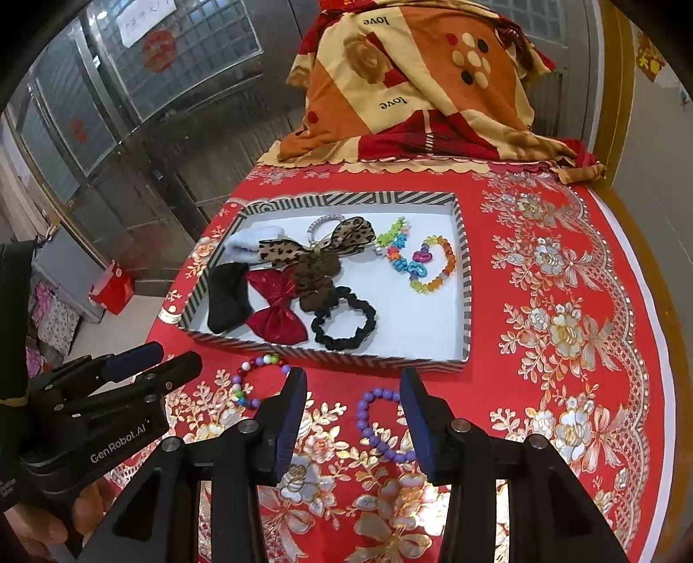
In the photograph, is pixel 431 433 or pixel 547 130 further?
pixel 547 130

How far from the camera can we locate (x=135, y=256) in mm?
1524

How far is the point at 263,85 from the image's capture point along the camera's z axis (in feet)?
1.841

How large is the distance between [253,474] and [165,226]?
4.895 feet

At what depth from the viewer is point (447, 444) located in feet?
0.238

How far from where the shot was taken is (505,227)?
0.310 meters

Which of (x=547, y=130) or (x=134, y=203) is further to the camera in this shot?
(x=134, y=203)

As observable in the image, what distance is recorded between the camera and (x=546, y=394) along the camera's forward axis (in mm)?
193

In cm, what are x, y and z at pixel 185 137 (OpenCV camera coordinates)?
(-63.5, -65.5, 73.0)

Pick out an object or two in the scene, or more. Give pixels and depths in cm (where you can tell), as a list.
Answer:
- red floral tablecloth (563, 328): 22.0 cm
- purple bracelet (381, 422)
- tray (461, 277)
- multicoloured bracelet (255, 381)

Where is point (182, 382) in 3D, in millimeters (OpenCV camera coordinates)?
(-105, 47, 139)

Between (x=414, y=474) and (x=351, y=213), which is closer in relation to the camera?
(x=414, y=474)

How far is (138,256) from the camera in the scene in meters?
1.505

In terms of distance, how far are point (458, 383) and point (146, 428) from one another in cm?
23.6

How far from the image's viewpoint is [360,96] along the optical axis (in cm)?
44.1

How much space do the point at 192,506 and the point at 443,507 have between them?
201mm

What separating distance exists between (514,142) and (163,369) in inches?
23.92

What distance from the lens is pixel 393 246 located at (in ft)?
0.997
